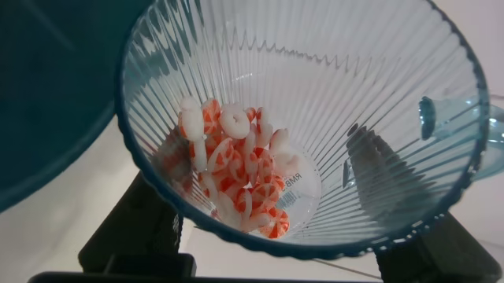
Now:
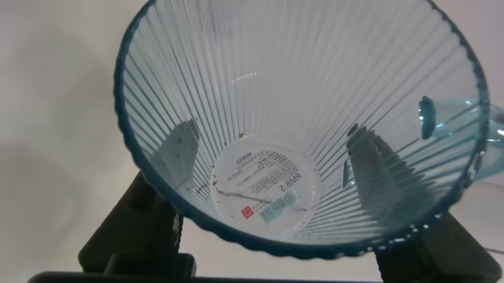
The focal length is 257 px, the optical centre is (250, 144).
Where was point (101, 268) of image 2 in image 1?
on the gripper
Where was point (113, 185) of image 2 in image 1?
hidden
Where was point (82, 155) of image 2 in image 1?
hidden
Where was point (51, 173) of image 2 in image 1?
hidden
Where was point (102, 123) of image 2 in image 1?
hidden
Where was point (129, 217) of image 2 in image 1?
on the gripper
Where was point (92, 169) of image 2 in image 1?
hidden
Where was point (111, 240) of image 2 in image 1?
on the gripper
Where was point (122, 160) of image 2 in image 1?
hidden
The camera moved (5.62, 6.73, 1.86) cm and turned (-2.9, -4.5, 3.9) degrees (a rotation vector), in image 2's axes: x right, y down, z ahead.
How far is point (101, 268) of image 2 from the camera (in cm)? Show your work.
Same point in image 1: it moves with the camera, so can't triangulate
Depth by eye ≈ 6.2 cm
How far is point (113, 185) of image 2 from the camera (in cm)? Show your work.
Same point in image 1: hidden, so can't triangulate
Depth by eye ≈ 31.2 cm
